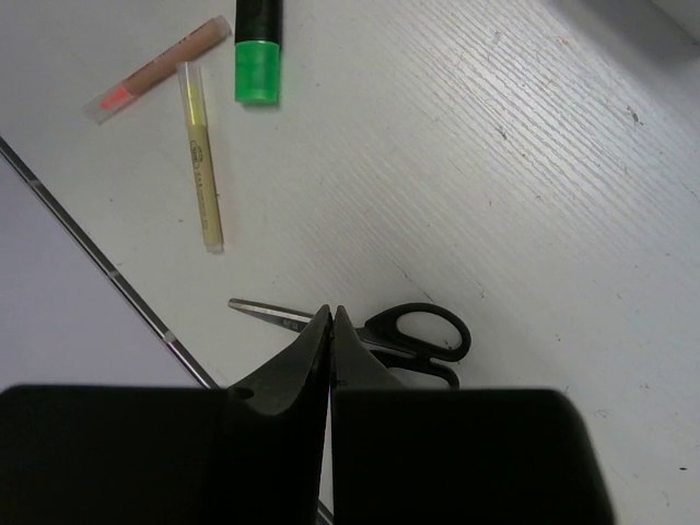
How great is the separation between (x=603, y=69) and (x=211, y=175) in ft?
0.747

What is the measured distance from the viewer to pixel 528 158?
22.5 cm

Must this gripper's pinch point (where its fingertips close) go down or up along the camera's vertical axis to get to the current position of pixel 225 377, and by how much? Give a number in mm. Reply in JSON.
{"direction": "down", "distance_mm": 60}

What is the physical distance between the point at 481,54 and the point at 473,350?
0.163 m

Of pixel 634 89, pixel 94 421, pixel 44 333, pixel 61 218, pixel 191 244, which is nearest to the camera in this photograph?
pixel 94 421

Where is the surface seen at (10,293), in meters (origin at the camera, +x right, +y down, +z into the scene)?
(-0.281, 0.020, 0.350)

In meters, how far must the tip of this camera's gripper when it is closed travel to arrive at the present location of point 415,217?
0.116

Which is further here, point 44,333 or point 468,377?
point 44,333

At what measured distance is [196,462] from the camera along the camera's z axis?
31 mm

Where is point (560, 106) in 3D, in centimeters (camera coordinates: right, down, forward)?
(10.7, -8.3, 21.7)

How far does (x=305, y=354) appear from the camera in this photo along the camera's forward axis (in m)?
0.100

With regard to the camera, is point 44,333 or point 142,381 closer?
point 142,381

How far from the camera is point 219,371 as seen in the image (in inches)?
11.92

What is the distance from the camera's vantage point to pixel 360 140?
24.9 centimetres

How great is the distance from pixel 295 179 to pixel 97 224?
0.532 feet

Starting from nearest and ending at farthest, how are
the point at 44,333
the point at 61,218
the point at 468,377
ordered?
the point at 468,377, the point at 61,218, the point at 44,333

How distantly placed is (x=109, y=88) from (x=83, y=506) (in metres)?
0.333

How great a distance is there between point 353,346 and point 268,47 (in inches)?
8.04

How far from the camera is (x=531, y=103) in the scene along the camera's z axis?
8.69 inches

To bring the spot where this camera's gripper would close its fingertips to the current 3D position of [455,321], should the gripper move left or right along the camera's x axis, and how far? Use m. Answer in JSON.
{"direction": "right", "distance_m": 0.066}

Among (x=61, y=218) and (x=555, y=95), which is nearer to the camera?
(x=555, y=95)

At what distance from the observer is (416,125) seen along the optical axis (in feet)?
0.783

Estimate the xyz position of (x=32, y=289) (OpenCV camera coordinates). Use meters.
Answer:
(-0.257, 0.016, 0.342)

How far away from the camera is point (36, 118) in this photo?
0.314 meters

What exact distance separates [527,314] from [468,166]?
0.088 metres

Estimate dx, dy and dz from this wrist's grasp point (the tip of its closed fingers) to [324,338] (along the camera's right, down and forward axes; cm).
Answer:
(-0.1, 0.2, -3.6)

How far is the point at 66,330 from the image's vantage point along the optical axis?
0.338 m
